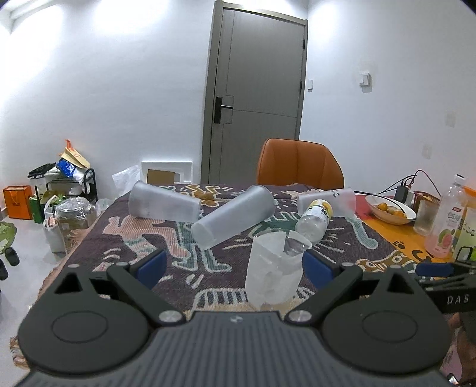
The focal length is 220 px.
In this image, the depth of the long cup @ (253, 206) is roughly eighteen inches.
